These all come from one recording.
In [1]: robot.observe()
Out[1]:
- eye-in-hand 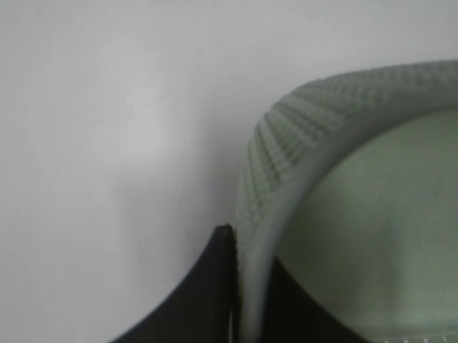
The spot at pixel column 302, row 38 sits 8 inches from the camera.
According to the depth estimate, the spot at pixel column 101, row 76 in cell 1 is 7 inches from the camera.
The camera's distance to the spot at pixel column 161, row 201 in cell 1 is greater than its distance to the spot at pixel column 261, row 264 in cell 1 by 4 inches.
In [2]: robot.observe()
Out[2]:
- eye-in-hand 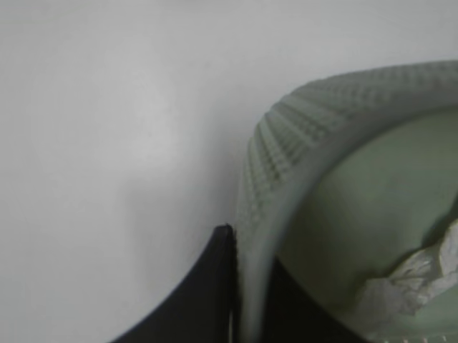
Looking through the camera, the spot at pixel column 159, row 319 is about 3 inches away.
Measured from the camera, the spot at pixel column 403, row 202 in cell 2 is 6 inches away.
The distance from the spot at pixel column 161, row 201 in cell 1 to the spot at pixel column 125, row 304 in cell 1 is 3 inches.
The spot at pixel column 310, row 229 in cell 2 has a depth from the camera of 6 inches.
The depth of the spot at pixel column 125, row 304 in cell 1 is 8 inches.
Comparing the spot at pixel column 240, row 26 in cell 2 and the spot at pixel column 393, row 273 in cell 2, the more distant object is the spot at pixel column 240, row 26 in cell 2.
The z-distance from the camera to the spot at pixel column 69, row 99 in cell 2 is 8 inches.
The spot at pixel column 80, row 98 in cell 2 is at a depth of 8 inches.
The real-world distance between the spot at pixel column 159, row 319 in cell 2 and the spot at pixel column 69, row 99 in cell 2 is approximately 6 inches.
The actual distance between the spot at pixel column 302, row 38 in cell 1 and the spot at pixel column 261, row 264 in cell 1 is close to 6 inches.
